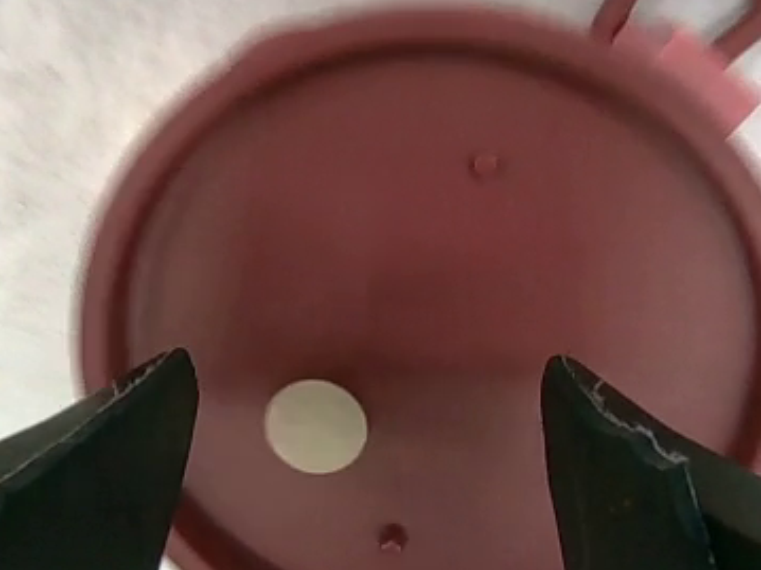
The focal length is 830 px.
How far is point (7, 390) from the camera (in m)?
0.26
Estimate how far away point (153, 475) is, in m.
0.13
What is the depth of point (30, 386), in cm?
25.4
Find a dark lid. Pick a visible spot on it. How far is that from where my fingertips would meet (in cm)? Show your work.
Where the fingertips would meet: at (366, 374), depth ≈ 14.9 cm
Dark lid: at (412, 204), depth ≈ 16.2 cm
Forward = object depth - fingertip depth = 16.2 - 14.9 = 1.3 cm
Right of the fingertips ≈ 0.8 cm
Down from the fingertips ≈ -3.2 cm
Distance = √(forward² + right² + down²) = √(1.3² + 0.8² + (-3.2)²) = 3.5 cm
